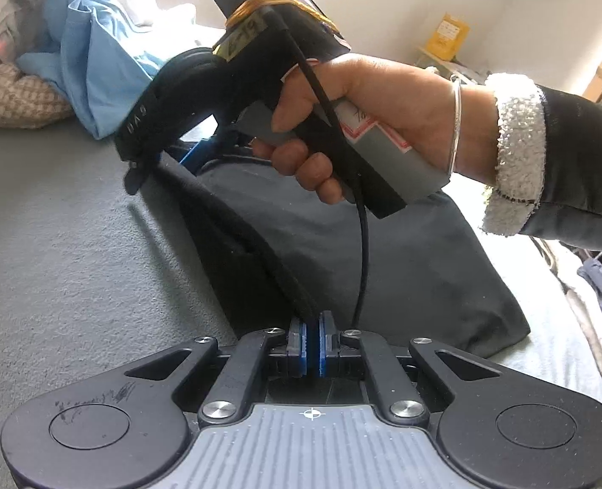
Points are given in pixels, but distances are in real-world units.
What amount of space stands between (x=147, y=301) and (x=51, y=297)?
68 mm

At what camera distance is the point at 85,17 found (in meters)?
0.194

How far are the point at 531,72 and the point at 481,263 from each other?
166.2 centimetres

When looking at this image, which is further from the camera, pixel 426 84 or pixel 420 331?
pixel 420 331

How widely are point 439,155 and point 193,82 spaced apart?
0.137 metres

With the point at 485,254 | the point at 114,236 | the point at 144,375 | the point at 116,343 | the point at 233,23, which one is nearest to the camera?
the point at 144,375

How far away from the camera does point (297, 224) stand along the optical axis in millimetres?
286

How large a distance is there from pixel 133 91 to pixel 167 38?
0.419 feet

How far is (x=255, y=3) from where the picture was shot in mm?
121

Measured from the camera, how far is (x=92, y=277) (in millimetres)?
175

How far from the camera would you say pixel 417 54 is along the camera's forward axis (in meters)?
1.465

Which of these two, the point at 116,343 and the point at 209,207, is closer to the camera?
the point at 116,343

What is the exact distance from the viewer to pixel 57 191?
0.653 ft

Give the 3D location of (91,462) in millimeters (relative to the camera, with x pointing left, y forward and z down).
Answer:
(38, 37, 39)

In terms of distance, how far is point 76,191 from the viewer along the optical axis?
20.7 cm

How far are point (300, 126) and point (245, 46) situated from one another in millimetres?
56

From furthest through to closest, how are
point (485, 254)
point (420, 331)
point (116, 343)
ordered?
point (485, 254), point (420, 331), point (116, 343)

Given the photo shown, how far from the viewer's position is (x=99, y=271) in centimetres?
18.0

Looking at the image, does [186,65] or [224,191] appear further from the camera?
[224,191]

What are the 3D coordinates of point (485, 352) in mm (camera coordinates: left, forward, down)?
(-198, 287, 118)

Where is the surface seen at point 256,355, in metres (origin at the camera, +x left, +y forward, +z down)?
(0.013, 0.086, 0.031)

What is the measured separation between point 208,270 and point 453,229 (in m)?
0.344

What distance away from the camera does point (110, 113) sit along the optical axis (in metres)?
0.252
